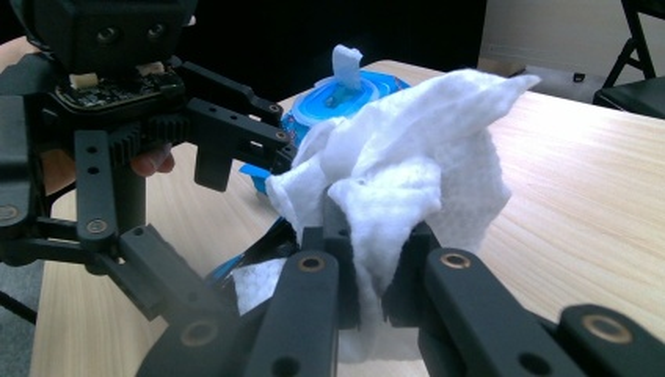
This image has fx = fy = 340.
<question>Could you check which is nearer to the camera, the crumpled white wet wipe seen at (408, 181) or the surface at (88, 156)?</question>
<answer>the crumpled white wet wipe seen at (408, 181)</answer>
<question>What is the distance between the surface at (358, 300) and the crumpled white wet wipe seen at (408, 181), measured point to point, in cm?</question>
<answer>Approximately 3.0 centimetres.</answer>
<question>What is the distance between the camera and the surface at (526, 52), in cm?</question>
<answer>It's 166.9 centimetres away.</answer>
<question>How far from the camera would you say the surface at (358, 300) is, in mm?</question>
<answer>It's about 79 millimetres away.</answer>
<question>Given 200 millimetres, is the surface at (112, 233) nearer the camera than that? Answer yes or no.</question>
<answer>Yes</answer>
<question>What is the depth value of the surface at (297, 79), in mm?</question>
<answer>Looks like 930 millimetres.</answer>
